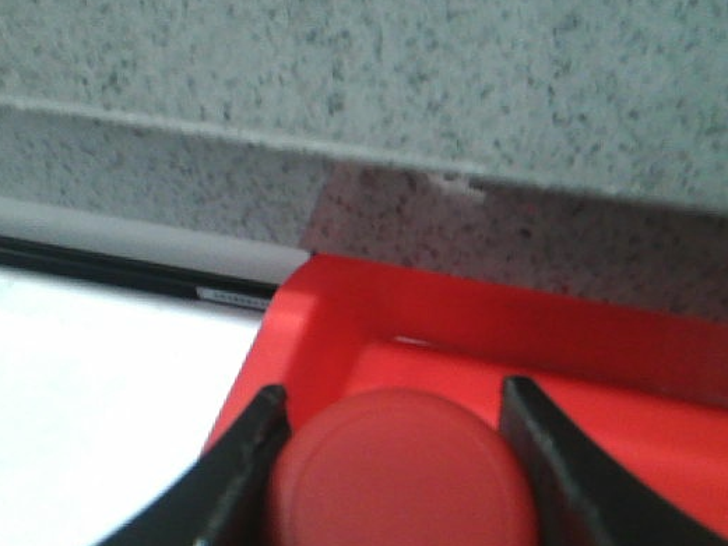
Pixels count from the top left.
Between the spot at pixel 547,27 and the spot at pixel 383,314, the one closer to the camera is the spot at pixel 547,27.
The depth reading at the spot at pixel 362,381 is 22.1 cm.
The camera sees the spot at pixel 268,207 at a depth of 17.6 cm.
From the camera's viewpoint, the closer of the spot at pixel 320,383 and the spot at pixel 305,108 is the spot at pixel 305,108.
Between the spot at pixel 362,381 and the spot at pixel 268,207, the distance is 7.2 cm.
